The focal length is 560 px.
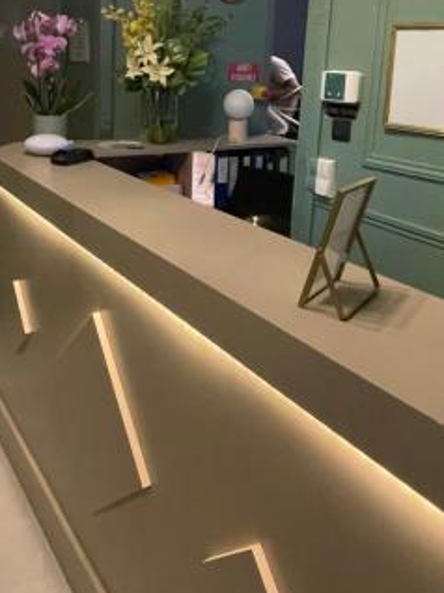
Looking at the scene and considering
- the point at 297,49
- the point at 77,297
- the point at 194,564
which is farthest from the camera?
the point at 297,49

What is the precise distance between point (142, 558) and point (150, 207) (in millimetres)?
839

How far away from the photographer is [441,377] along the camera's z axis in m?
0.79

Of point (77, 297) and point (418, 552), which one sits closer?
point (418, 552)

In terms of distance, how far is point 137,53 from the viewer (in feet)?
7.43

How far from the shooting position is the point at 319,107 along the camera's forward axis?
2.15 meters

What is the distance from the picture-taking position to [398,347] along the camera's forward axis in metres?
0.86

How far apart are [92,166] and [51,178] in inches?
8.2

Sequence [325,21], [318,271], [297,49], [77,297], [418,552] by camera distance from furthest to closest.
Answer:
[297,49]
[325,21]
[77,297]
[318,271]
[418,552]

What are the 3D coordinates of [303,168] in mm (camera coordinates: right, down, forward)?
(340, -556, 2303)

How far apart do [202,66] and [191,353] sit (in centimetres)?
158

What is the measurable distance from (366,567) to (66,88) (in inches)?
80.1

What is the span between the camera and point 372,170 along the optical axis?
6.64 feet

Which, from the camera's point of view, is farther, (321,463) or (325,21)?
(325,21)

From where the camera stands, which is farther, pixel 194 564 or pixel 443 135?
pixel 443 135

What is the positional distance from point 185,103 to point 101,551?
2.10 meters

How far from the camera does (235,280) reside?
3.51 ft

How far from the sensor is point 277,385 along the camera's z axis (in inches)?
36.9

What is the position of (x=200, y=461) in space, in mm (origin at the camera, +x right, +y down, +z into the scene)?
(-43, 300, 1247)

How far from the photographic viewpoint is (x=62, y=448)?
6.40ft

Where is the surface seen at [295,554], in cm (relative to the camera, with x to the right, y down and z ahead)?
(12, 38, 103)

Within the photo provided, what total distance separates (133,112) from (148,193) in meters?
1.74

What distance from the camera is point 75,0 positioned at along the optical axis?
13.7ft
